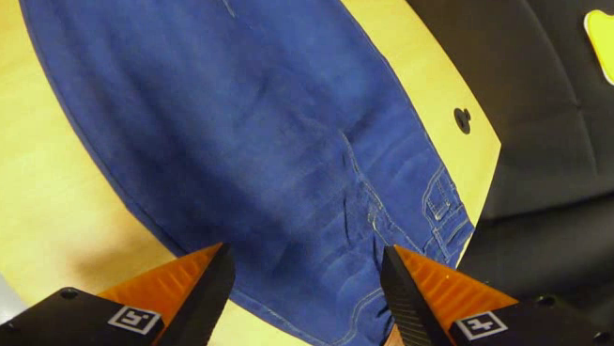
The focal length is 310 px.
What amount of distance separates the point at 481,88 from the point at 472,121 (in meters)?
0.099

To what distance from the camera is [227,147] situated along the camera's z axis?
21.5 cm

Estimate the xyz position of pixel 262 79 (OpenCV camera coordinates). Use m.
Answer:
(-0.039, -0.092, 0.248)

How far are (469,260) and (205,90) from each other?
78.5 centimetres

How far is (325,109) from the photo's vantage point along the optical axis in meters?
0.286

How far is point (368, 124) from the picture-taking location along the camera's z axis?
1.052ft

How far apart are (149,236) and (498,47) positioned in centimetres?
62.5

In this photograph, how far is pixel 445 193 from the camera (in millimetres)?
378

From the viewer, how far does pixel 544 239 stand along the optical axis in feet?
1.787

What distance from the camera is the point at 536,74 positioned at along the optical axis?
0.424m

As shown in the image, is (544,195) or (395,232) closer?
(395,232)

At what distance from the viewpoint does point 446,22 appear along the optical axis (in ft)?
1.569

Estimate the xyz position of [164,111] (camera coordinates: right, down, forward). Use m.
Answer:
(-0.101, -0.046, 0.191)

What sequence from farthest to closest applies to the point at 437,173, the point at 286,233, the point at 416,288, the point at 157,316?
the point at 437,173
the point at 286,233
the point at 416,288
the point at 157,316

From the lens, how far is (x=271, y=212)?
0.222m

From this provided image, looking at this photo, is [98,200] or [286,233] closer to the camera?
[98,200]

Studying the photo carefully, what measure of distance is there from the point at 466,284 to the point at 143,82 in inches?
9.21

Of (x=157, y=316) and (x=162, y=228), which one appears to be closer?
(x=157, y=316)

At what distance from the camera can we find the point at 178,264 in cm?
12.1

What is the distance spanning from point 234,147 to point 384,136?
0.183 metres

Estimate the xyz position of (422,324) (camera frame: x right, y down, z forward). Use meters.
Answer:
(0.037, 0.059, 0.082)

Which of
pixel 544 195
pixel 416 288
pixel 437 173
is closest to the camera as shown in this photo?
pixel 416 288

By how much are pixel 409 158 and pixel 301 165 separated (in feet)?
0.535
